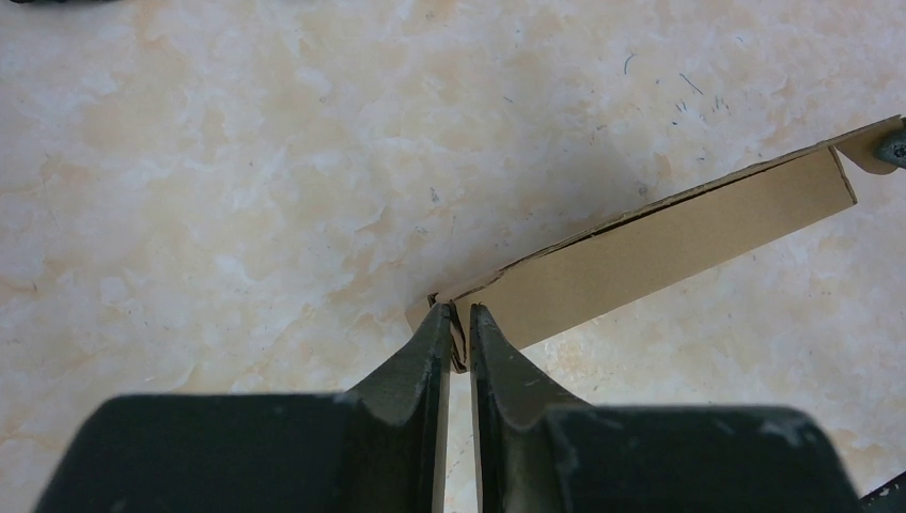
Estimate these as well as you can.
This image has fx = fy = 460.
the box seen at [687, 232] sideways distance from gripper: 0.093 m right
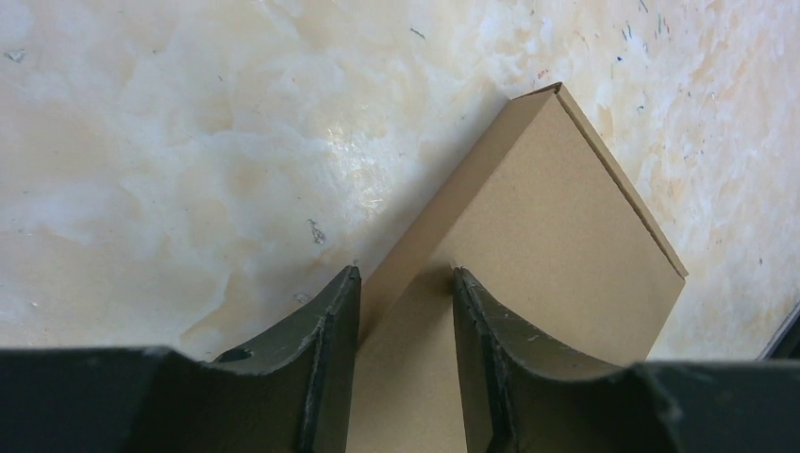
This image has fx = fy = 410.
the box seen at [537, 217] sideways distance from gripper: 0.054 m right
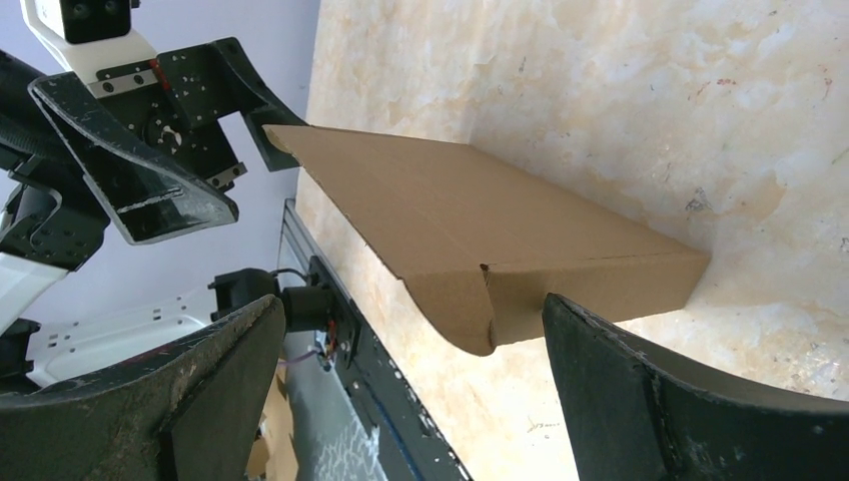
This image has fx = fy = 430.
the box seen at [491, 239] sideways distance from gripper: 0.028 m right
